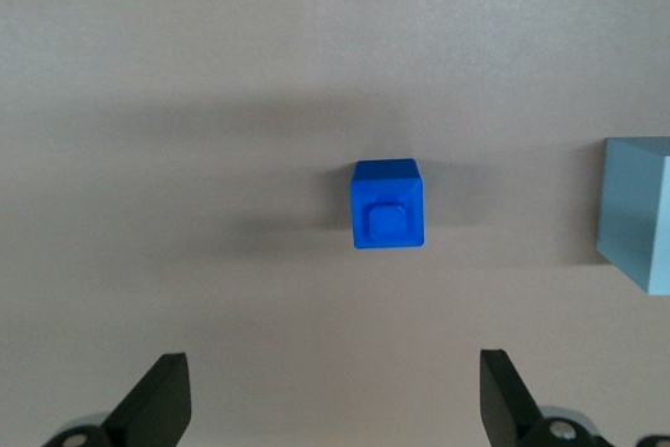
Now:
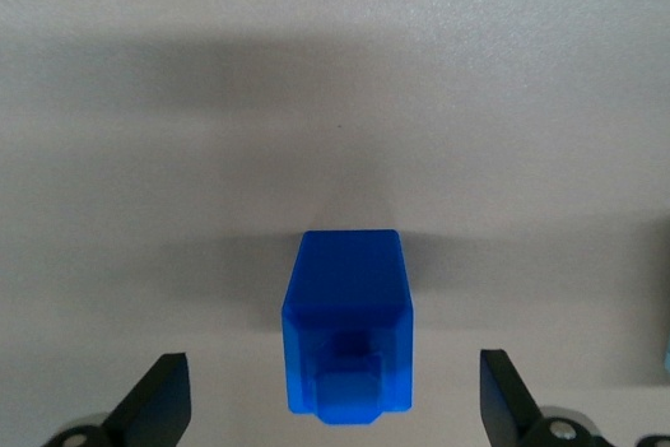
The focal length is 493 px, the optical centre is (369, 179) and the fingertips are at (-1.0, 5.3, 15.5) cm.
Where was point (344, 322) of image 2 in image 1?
[383, 189]
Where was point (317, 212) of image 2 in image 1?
[364, 148]
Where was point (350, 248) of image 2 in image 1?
[386, 165]
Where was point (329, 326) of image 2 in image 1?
[375, 191]
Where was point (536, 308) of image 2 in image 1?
[506, 210]
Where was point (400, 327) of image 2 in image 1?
[415, 190]
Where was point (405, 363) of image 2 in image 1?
[418, 211]
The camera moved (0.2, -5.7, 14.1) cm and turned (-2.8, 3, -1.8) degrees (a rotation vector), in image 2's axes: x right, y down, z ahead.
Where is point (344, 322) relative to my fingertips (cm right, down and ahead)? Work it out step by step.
Same point in image 1: (383, 189)
Lens distortion: small
Corrected for the turn = (383, 189) rotated by (2.8, -3, 1.8) degrees = (357, 165)
Parallax in y = 165 − 322 = -157 px
Pixels from centre = 165 − 179 = -14 px
Depth = (focal length × move down − pixels from centre × move ahead) / parallax = (493 × (-5.7) − (-14) × 14.1) / (-157) = (-2810.1 − (-197.4)) / (-157) = -2612.7 / (-157) = 16.6 cm
Right of the camera = (x − centre x) × depth / focal length = (344 − 369) × 16.6 / 493 = -0.8 cm
Down from the camera = (y − centre y) × depth / focal length = (322 − 179) × 16.6 / 493 = 4.8 cm
Offset = (right, down, depth) − fingertips = (-0.8, 4.8, 16.6) − (-1.0, 5.3, 15.5) = (0.2, -0.5, 1.1) cm
Between the fingers? maybe
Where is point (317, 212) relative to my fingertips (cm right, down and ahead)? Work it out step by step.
Same point in image 1: (364, 148)
Lens distortion: small
Corrected for the turn = (364, 148) rotated by (2.8, -3, 1.8) degrees = (339, 123)
Parallax in y = 123 − 212 = -89 px
Pixels from centre = 123 − 179 = -56 px
Depth = (focal length × move down − pixels from centre × move ahead) / parallax = (493 × (-5.7) − (-56) × 14.1) / (-89) = (-2810.1 − (-789.6)) / (-89) = -2020.5 / (-89) = 22.7 cm
Right of the camera = (x − centre x) × depth / focal length = (317 − 369) × 22.7 / 493 = -2.4 cm
Down from the camera = (y − centre y) × depth / focal length = (212 − 179) × 22.7 / 493 = 1.5 cm
Offset = (right, down, depth) − fingertips = (-2.4, 1.5, 22.7) − (-1.0, 5.3, 15.5) = (-1.4, -3.8, 7.2) cm
Between the fingers? no
